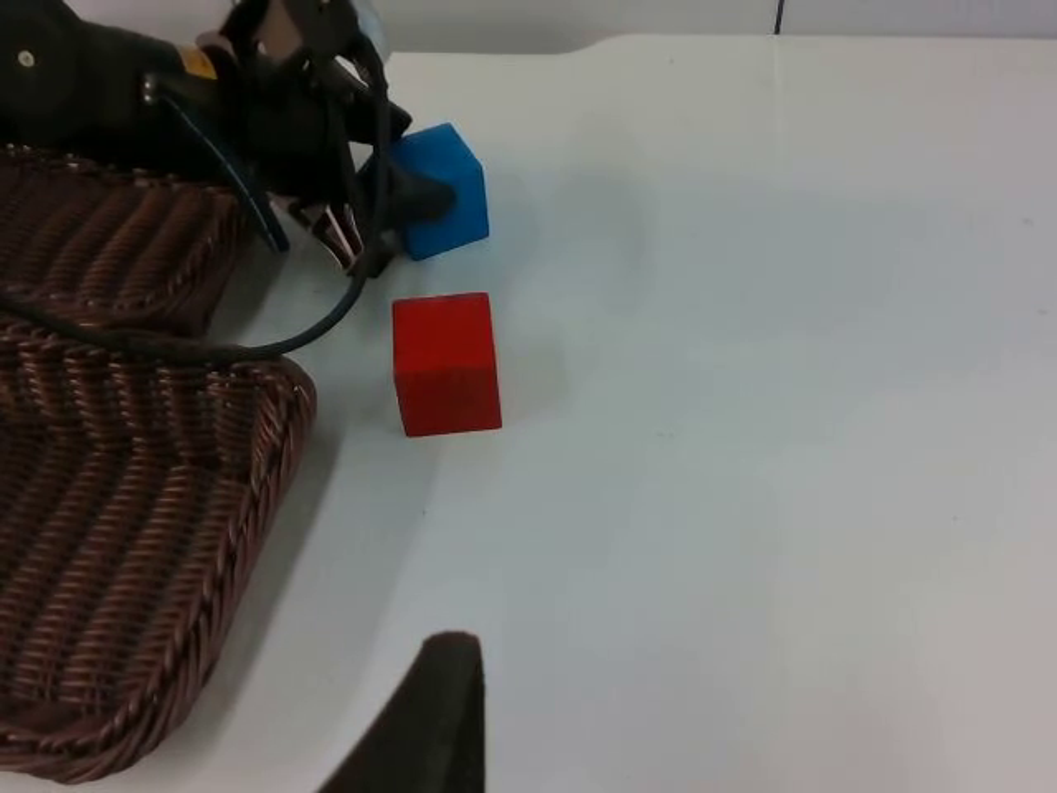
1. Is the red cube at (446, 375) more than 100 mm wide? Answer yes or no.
No.
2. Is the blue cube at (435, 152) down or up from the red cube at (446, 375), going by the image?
Up.
